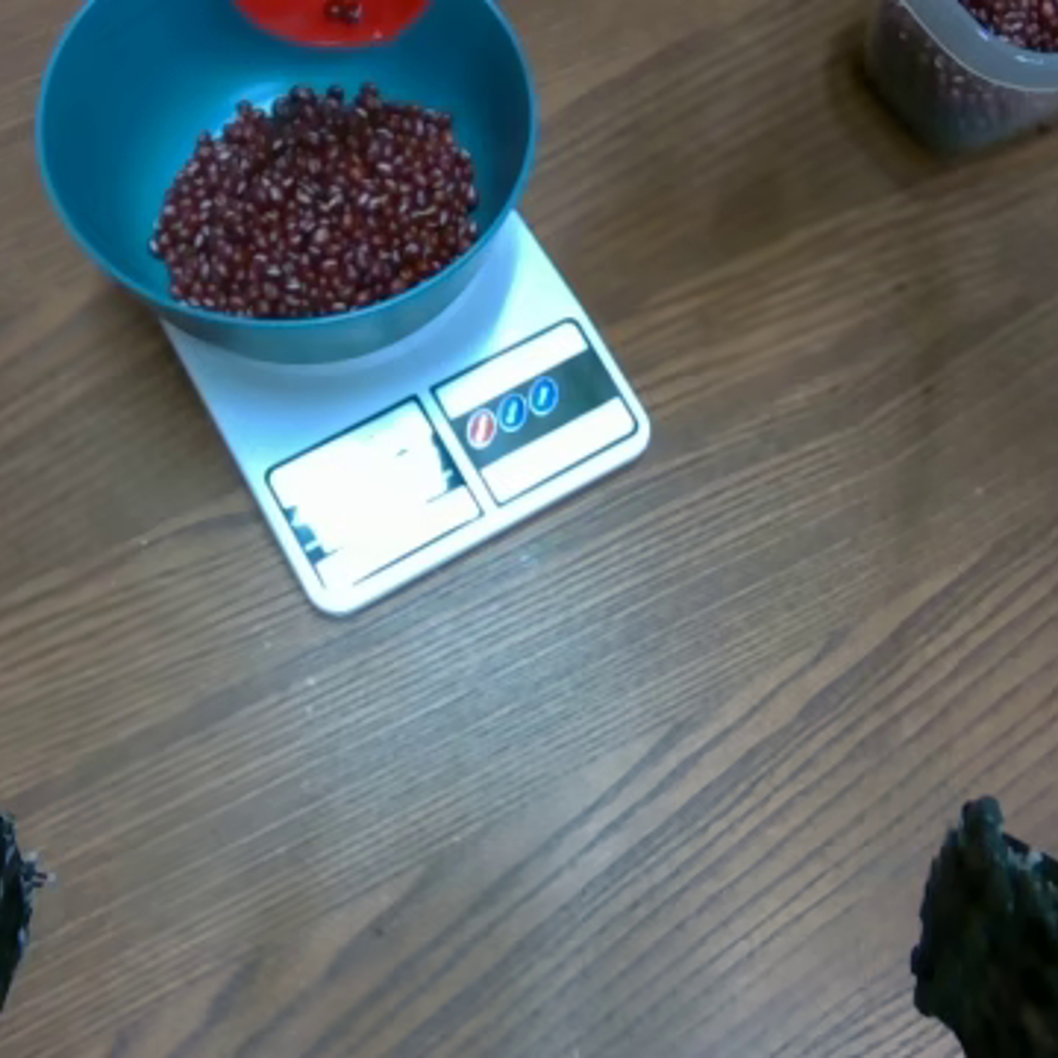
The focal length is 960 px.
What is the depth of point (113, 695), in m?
0.36
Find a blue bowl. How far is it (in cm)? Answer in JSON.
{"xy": [157, 60], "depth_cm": 35.6}
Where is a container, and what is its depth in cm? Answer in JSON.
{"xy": [968, 86], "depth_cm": 39.9}
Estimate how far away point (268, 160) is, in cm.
37.1
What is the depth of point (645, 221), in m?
0.43
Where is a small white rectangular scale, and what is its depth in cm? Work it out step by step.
Position in the image: (407, 445)
Edges: (246, 477), (573, 304)
Size in the image = sqrt((573 - 246)^2 + (477 - 304)^2) = 370 px
Real size ≈ 14.9 cm
Depth = focal length * real size / size in the image = 960 * 14.9 / 370 = 38.7 cm
